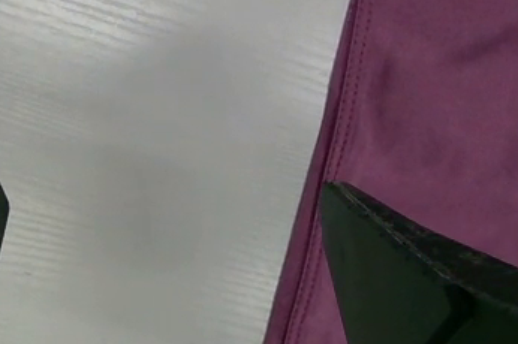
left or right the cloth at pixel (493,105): right
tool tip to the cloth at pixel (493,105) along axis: 9 centimetres
